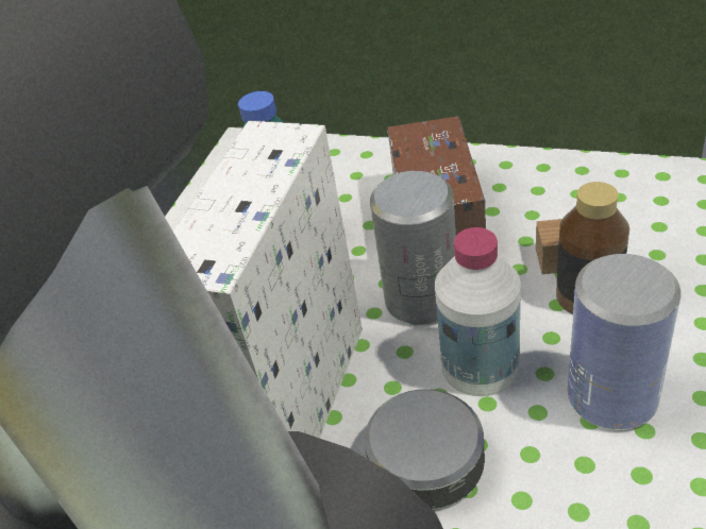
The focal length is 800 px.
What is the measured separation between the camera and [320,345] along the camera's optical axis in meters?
0.60

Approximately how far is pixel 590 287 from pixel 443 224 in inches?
5.24

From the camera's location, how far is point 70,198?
0.22 m

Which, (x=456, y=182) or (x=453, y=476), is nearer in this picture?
(x=453, y=476)

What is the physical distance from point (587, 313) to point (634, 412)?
98 millimetres

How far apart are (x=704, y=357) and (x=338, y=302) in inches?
11.34

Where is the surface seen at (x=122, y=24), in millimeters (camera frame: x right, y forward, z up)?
(-65, 226, 68)

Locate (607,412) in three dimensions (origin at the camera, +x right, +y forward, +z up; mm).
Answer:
(182, 580, -106)

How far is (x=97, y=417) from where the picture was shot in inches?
9.36

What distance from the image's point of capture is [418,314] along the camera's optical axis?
683mm

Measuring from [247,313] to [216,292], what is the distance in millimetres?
29

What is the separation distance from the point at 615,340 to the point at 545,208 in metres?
0.28

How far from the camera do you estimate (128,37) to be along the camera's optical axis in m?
0.23

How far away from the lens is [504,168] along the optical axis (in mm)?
841

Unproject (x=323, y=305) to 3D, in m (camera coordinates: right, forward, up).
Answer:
(-0.022, 0.597, -0.030)

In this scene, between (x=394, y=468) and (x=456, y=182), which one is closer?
(x=394, y=468)

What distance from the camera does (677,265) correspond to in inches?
27.91

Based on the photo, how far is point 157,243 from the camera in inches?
9.76

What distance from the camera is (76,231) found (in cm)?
22.4

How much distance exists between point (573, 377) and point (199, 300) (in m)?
0.40
